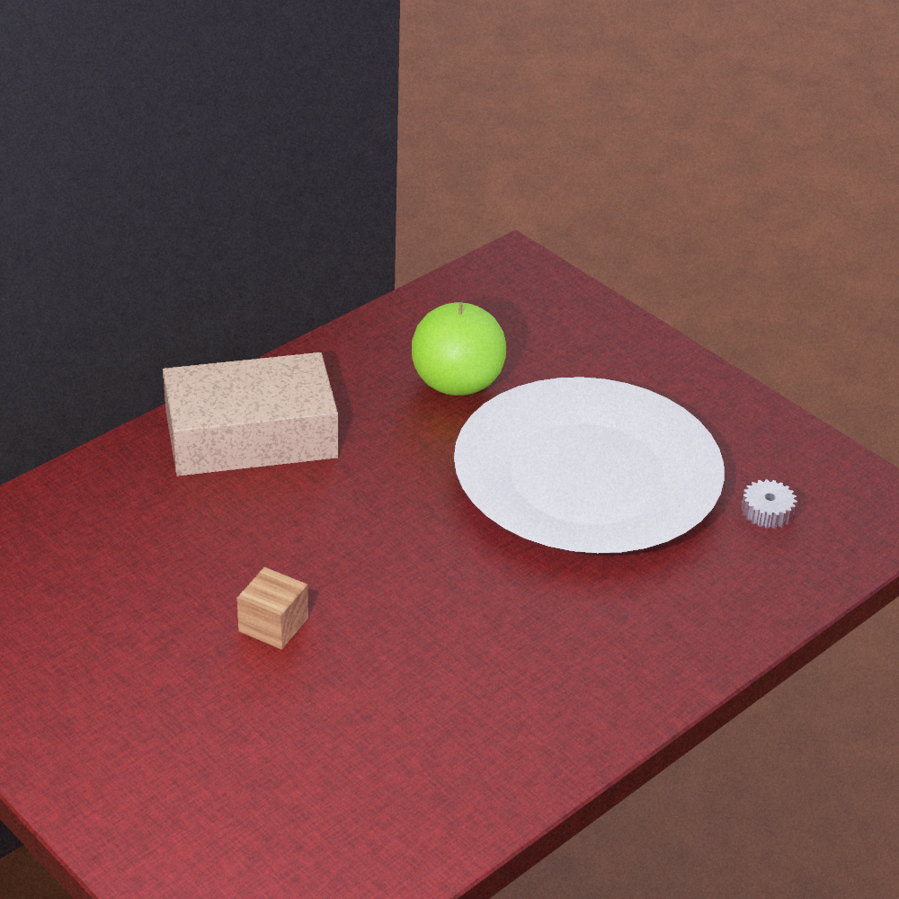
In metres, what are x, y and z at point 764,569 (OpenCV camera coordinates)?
(0.239, 0.091, 1.505)

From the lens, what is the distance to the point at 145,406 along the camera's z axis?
189.1cm

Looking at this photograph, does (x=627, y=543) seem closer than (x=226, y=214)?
Yes

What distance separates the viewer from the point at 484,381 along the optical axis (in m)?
1.625

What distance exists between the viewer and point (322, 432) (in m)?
1.566

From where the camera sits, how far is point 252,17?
5.686ft

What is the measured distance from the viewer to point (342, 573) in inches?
58.51

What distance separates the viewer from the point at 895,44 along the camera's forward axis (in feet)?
11.552

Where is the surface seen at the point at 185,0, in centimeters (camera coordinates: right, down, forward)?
(-22.3, -37.9, 167.1)

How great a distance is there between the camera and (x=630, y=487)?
5.137 feet

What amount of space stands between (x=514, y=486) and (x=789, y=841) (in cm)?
77.0

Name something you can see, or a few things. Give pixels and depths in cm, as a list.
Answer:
- block [272,608]: 140.4 cm
- gear [769,503]: 154.0 cm

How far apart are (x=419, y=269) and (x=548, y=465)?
54.83 inches

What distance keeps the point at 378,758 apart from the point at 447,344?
394mm

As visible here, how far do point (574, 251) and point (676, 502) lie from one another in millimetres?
1486

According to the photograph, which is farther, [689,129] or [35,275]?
[689,129]

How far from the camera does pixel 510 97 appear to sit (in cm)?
333.5

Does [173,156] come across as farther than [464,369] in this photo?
Yes
